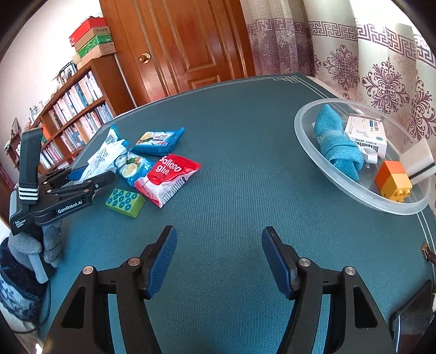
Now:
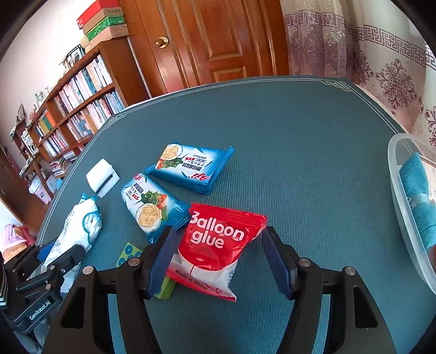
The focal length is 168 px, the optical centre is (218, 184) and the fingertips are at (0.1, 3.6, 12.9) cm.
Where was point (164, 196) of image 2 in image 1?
[139, 158]
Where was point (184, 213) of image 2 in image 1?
[151, 164]
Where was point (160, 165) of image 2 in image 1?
[139, 142]
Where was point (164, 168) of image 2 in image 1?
[141, 143]
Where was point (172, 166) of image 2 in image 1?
[146, 141]
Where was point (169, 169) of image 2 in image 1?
[144, 143]
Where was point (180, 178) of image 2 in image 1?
[150, 146]
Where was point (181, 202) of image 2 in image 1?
[150, 160]
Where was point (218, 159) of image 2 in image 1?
[174, 134]
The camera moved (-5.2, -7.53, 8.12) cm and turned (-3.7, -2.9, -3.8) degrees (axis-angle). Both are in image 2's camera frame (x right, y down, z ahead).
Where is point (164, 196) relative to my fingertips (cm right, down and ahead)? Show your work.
In image 1: (139, 158)
Lens distortion: too large to triangulate
Estimated depth ≈ 15.2 cm
Right of the camera ≈ -5.1 cm
Down from the camera ≈ 1.1 cm
From the fingertips = (right, down, depth) - fingertips = (-5.1, 1.1, 15.2) - (0.1, 3.6, 12.9) = (-5.2, -2.5, 2.3) cm
Between the fingers? no
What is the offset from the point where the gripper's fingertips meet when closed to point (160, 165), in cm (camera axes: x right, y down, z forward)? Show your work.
In image 1: (139, 142)
Lens distortion: too large to triangulate
Estimated depth ≈ 18.5 cm
Right of the camera ≈ -6.7 cm
Down from the camera ≈ -2.1 cm
From the fingertips = (right, down, depth) - fingertips = (-6.7, -2.1, 18.5) - (0.1, 3.6, 12.9) = (-6.8, -5.7, 5.6) cm
Between the fingers? no
